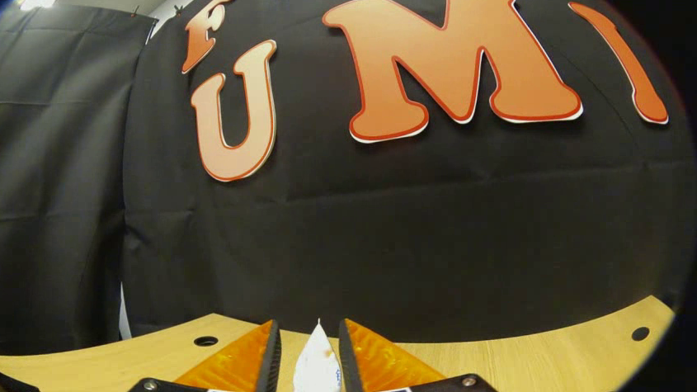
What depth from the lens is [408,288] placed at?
369 mm

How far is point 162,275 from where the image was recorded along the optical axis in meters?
0.554

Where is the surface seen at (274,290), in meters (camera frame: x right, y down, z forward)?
(-0.139, 0.207, 0.466)

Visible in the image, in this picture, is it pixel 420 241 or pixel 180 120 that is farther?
pixel 180 120

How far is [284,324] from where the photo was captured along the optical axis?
46.5 cm

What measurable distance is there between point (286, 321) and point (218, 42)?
770 millimetres

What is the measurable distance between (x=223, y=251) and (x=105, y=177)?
1.508 feet

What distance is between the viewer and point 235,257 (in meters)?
0.506

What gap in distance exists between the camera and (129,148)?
0.575 m

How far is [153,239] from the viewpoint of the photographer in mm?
559

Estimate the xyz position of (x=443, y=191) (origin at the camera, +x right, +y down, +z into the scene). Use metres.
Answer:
(0.128, -0.007, 0.341)

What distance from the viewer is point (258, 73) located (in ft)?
1.485

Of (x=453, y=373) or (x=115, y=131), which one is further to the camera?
(x=115, y=131)

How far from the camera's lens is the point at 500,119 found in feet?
0.969

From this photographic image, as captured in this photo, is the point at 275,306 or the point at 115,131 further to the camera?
the point at 115,131

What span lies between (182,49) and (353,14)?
60.5cm

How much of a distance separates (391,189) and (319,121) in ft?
0.545
